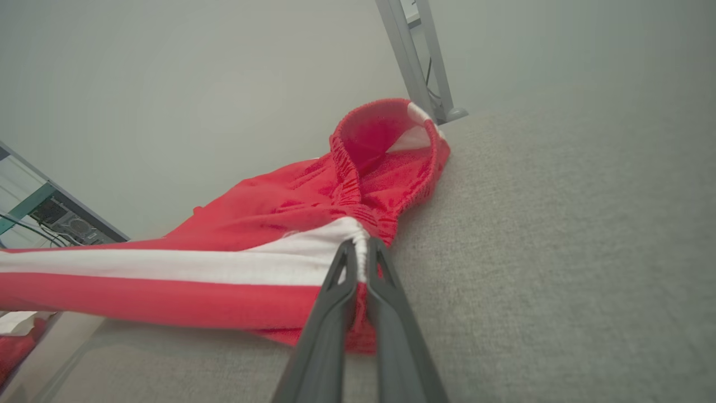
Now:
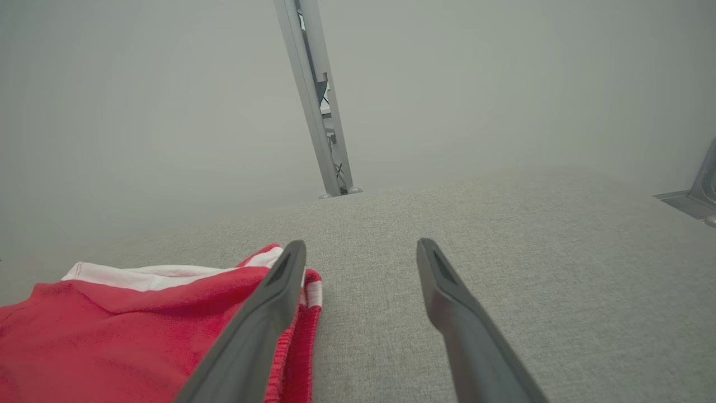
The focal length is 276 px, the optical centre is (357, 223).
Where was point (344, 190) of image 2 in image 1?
[445, 117]
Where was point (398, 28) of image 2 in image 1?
out of view
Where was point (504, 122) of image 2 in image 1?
out of view
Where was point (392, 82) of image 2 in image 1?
out of view
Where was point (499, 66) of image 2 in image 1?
out of view
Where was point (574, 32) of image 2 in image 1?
out of view
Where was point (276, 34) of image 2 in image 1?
out of view
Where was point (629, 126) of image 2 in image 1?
out of view
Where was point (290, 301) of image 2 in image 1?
on the gripper
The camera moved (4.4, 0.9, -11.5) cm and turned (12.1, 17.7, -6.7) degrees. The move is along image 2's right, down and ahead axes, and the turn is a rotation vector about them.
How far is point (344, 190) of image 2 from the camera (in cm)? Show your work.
In image 1: (445, 117)
Lens distortion: small
Without the rotation = (445, 117) rotated by (-12.1, -17.7, 6.7) degrees = (362, 189)
Shift in x = 362 − 344 = 18 px
Pixels from centre = 362 − 357 = 5 px
Depth = (focal length × move right − pixels from centre × move ahead) / shift = (276 × 4.4 − 5 × (-11.5)) / 18 = (1214.4 − (-57.5)) / 18 = 1271.9 / 18 = 70.7 cm
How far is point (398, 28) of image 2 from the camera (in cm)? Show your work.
In image 1: out of view, so can't triangulate
Depth by eye ≈ 52.7 cm
